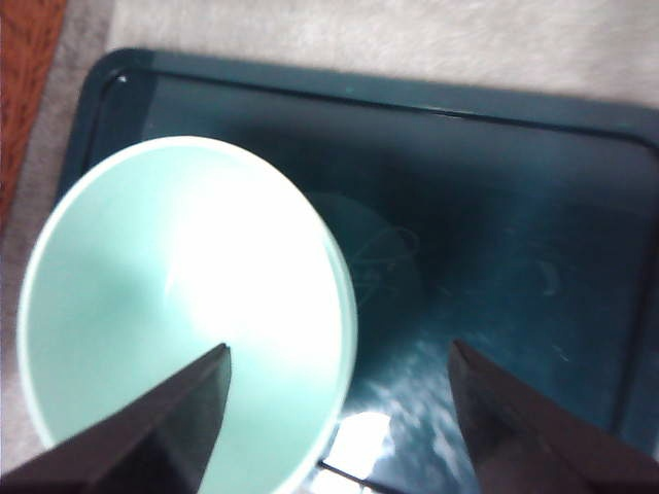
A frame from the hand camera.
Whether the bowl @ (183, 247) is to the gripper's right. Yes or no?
No
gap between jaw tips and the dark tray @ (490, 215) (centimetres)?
Something like 8.1 cm.
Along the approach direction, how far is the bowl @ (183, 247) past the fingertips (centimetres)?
About 7.7 cm along the axis.
